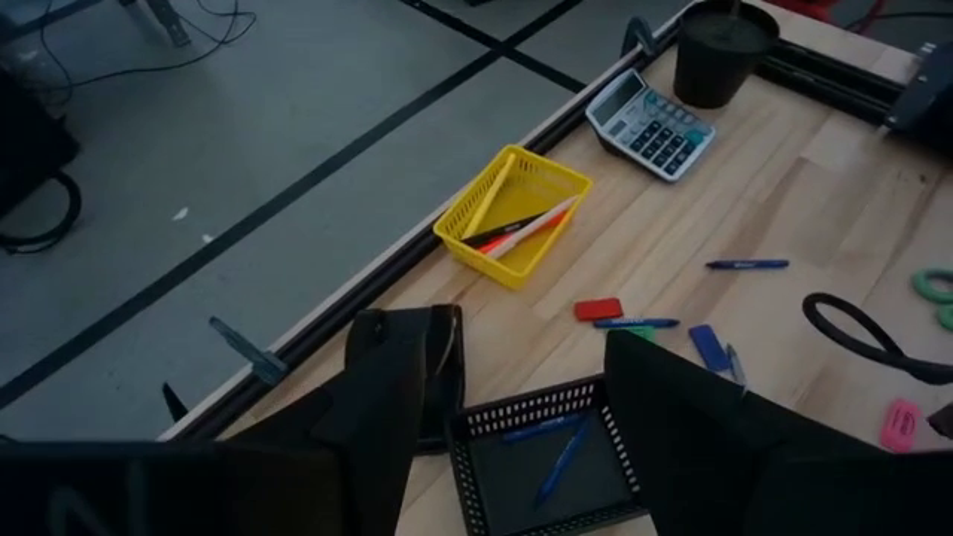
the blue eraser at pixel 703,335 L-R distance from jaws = 0.21 meters to the right
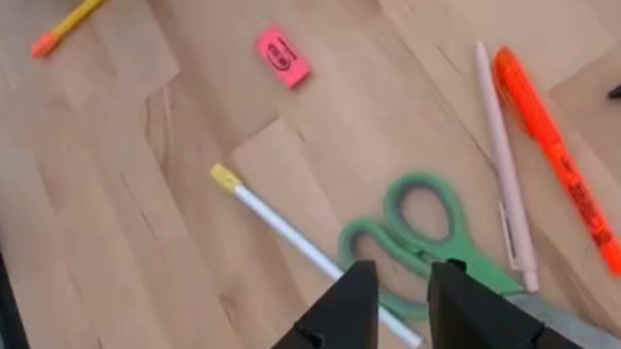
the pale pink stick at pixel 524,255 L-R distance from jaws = 0.08 meters to the right
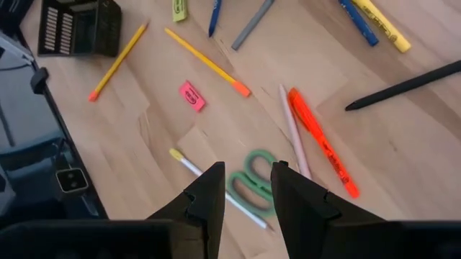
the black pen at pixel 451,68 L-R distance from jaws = 0.20 meters to the right
